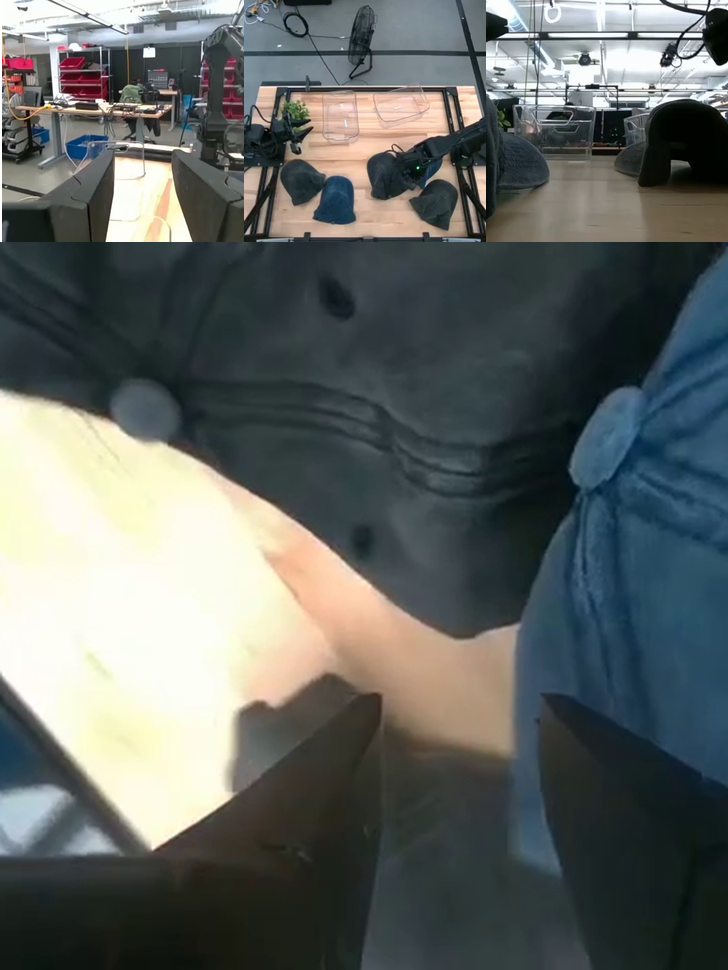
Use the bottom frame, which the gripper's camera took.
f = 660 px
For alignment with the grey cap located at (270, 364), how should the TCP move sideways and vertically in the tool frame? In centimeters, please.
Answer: left 4, up 6
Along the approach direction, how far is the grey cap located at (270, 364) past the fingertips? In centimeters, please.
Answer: 8
